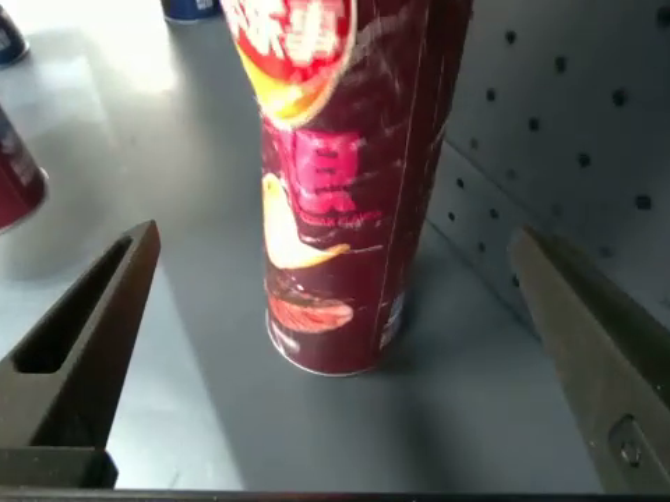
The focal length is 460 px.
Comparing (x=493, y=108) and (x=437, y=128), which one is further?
(x=493, y=108)

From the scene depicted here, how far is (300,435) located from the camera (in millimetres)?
185

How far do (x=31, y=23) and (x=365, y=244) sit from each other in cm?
49.3

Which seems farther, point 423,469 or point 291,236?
point 423,469

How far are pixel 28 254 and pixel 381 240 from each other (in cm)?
20.6

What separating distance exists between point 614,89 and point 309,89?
3.75 inches

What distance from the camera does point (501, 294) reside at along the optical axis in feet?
0.73

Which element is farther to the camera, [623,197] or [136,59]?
[136,59]

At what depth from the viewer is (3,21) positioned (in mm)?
376

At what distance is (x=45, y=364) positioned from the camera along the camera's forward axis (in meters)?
0.08

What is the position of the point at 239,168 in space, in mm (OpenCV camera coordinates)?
(-60, -52, 285)

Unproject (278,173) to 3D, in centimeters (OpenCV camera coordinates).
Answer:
(-1.6, -2.2, 12.9)

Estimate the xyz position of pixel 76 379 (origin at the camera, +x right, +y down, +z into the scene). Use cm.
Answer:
(-4.3, 2.1, 7.3)

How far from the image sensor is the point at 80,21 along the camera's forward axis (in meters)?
0.44

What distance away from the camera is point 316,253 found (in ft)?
0.47

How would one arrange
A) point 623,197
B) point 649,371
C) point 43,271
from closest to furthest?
point 649,371 → point 623,197 → point 43,271

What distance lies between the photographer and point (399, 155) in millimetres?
119

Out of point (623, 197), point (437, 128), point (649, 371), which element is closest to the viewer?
point (649, 371)

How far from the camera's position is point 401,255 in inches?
6.10

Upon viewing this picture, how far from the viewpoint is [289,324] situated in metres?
0.18

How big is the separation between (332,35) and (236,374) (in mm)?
151

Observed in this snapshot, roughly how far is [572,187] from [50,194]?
0.922 ft

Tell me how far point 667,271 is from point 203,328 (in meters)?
0.18
